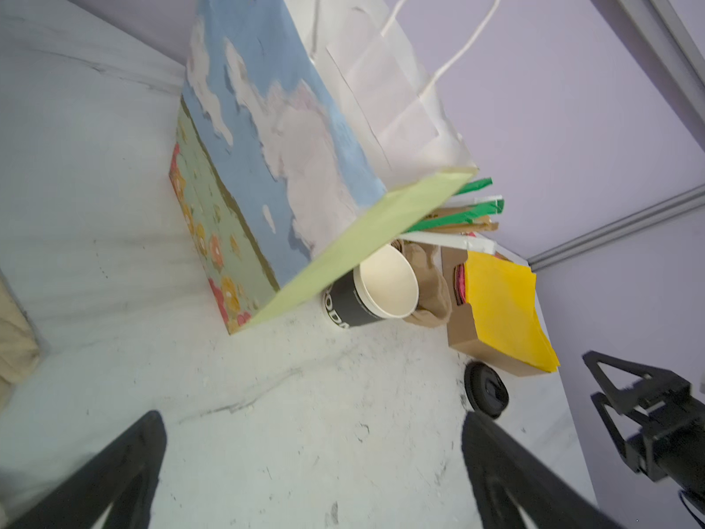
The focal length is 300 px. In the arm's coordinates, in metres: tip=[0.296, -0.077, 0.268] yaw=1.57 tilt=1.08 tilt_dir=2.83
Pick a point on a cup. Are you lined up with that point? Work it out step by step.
Cup: pixel (358, 294)
Spot straight below the gripper: (182, 445)
Error right in the picture ≈ 0.144 m
Error up in the picture ≈ 0.138 m
Picture right, in the arm's axes = (cos(yaw), sin(yaw)) = (cos(1.57), sin(1.57)) = (0.001, 1.000)
Picture up, in the arm's axes = (-sin(yaw), cos(yaw)) = (-1.000, 0.001)
Move = error right × picture right + error up × picture up = 0.144 × (0.001, 1.000) + 0.138 × (-1.000, 0.001) = (-0.138, 0.144) m
New position = tip + move = (0.296, -0.077) + (-0.138, 0.144) = (0.158, 0.067) m
Distance to move = √((-0.138)² + 0.144²) = 0.199 m
Lined up (within 0.02 m)? 0.199 ≥ 0.02, so no
